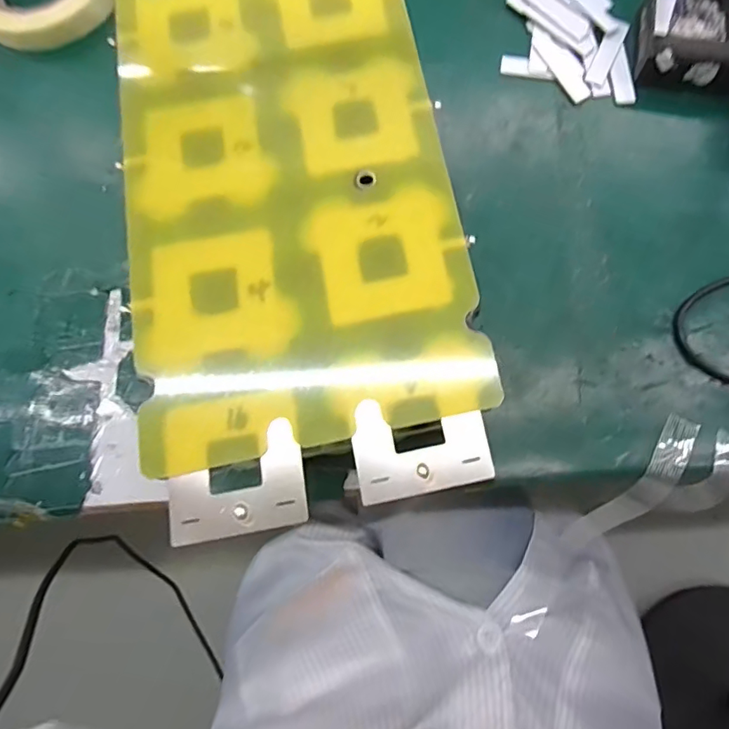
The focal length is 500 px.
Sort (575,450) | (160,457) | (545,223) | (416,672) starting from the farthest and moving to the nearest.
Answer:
1. (416,672)
2. (545,223)
3. (575,450)
4. (160,457)

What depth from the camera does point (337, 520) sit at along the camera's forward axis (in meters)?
0.483

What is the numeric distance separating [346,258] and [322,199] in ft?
0.099

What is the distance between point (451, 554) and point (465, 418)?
265 mm

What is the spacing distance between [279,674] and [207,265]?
0.379 meters

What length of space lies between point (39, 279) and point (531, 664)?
458mm

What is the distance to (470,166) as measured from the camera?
35.5 centimetres

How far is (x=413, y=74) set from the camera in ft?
0.717

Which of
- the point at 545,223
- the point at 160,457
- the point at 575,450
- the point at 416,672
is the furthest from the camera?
the point at 416,672

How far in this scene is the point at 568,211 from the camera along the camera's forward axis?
1.123 ft

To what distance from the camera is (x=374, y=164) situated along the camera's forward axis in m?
0.214

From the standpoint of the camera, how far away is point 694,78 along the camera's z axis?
1.082ft

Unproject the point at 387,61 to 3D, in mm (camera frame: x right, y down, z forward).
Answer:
(11, -143, 222)

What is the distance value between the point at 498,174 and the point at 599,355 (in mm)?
152

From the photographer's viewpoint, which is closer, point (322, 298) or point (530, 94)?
point (322, 298)

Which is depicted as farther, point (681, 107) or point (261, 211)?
point (681, 107)

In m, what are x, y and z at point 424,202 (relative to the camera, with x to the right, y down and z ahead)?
(0.026, -0.070, 0.207)

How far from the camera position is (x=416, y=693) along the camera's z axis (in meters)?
0.380

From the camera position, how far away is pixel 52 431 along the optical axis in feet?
1.178

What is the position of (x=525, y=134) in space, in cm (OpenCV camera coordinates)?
(12.4, -17.8, 35.9)

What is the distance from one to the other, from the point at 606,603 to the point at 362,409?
1.206 ft

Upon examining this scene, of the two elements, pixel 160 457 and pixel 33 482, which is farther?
pixel 33 482

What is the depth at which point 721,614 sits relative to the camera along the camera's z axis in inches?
35.05
